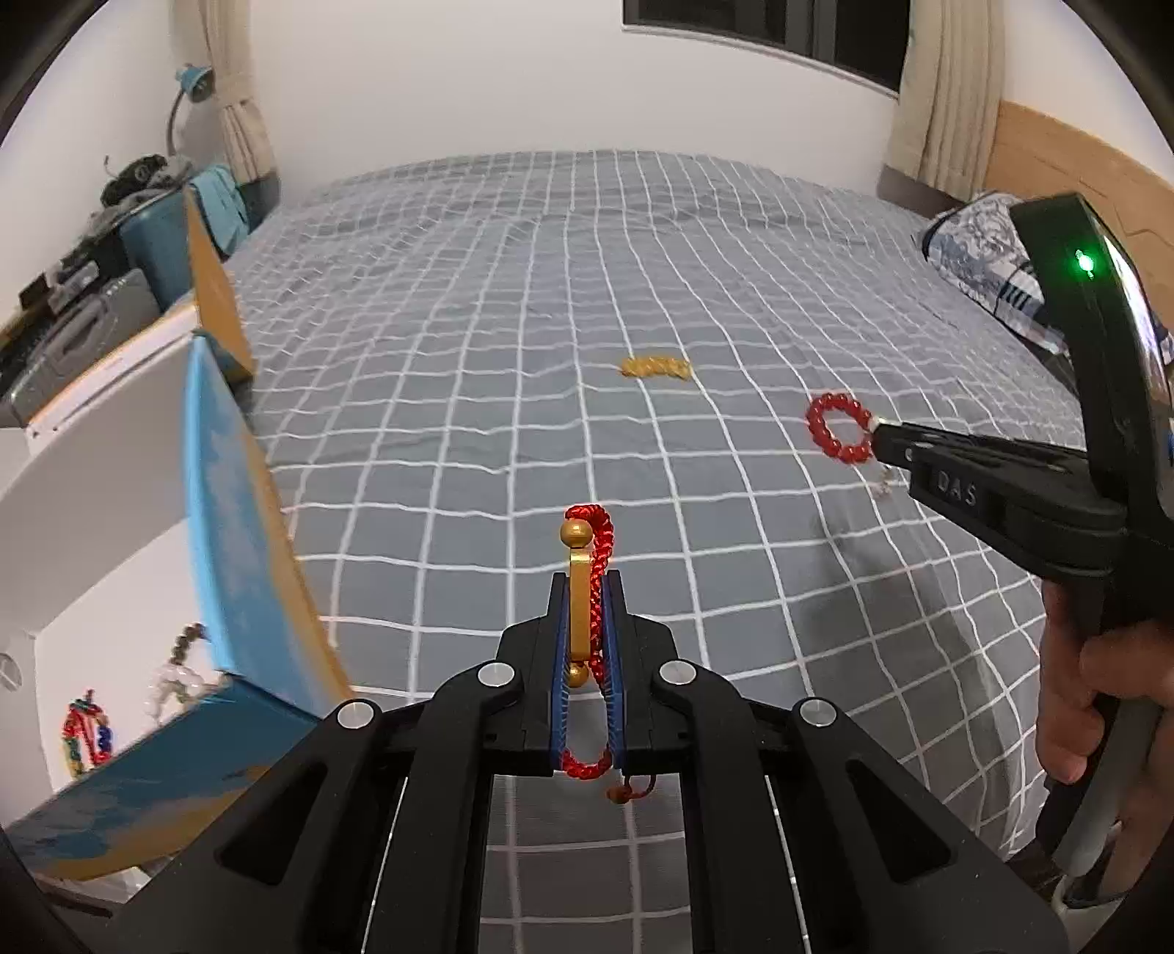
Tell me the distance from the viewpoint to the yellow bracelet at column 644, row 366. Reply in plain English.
I'd estimate 36.3 cm.

